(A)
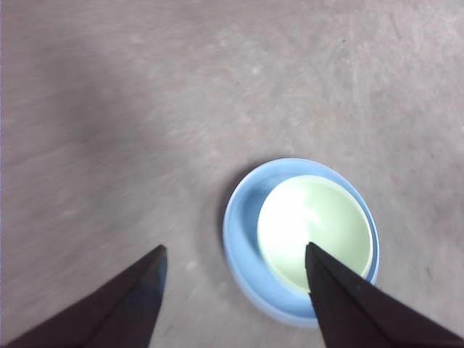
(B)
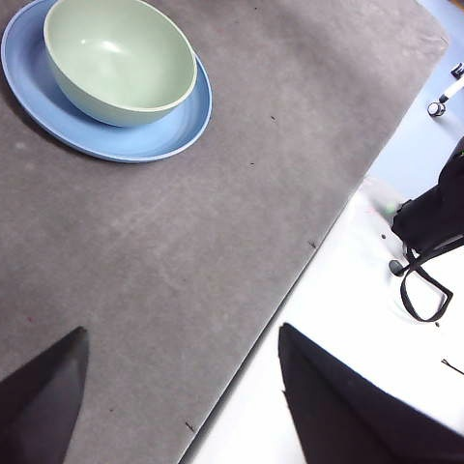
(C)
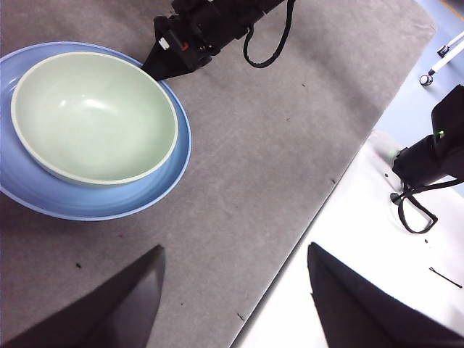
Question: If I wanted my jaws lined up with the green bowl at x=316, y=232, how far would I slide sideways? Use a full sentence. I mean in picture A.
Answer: The TCP must translate sideways to align with the green bowl at x=316, y=232, by 102 mm right.

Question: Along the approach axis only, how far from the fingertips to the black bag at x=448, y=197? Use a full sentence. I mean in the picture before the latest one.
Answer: Only counting the approach direction, the black bag at x=448, y=197 is forward of the fingertip plane by 314 mm.

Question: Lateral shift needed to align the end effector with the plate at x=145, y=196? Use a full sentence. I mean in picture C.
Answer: The TCP must translate sideways to align with the plate at x=145, y=196, by 87 mm left.

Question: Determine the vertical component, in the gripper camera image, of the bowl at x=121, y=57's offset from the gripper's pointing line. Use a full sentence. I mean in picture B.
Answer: From the hand camera's perspective, the bowl at x=121, y=57 is offset from the gripper centerline by 81 mm up.

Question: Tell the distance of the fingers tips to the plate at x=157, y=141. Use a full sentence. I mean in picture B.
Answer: The plate at x=157, y=141 lies roughly 332 mm from the fingertips.

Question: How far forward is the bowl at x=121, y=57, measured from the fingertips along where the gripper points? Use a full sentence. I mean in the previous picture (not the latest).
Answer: Measured along the approach axis, the fingertips are short of the bowl at x=121, y=57 by 388 mm.

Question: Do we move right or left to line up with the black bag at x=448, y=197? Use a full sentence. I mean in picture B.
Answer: Compared with the jaws, the black bag at x=448, y=197 is off to the right.

